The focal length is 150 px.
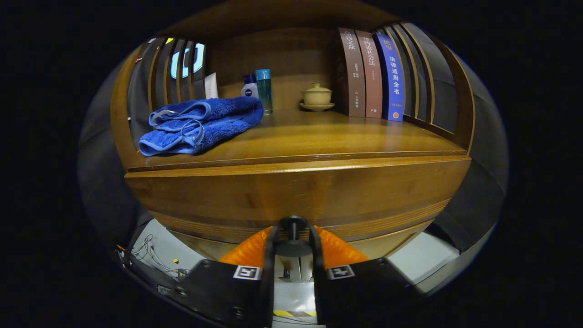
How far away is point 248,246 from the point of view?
0.094 metres

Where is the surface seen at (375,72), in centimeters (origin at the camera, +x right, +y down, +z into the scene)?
(16.2, -22.6, 20.2)

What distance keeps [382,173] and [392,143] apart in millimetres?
55

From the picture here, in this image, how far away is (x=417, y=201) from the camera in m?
0.119

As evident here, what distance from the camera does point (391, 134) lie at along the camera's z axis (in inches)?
6.20

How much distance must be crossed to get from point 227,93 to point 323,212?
18.27 inches

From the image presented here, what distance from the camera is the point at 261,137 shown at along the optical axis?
162mm

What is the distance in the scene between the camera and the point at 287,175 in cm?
10.3

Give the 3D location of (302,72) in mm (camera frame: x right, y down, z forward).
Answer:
(20, -323, 340)

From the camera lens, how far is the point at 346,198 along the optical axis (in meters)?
0.114

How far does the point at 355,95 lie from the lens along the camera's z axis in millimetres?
241

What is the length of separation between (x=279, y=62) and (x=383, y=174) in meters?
0.437

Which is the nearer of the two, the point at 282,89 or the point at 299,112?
the point at 299,112

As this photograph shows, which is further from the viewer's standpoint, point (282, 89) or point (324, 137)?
point (282, 89)

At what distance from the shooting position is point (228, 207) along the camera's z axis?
0.120m

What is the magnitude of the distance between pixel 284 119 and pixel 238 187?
19.0 centimetres

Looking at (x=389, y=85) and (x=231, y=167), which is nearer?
(x=231, y=167)

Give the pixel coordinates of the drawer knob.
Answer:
(293, 224)
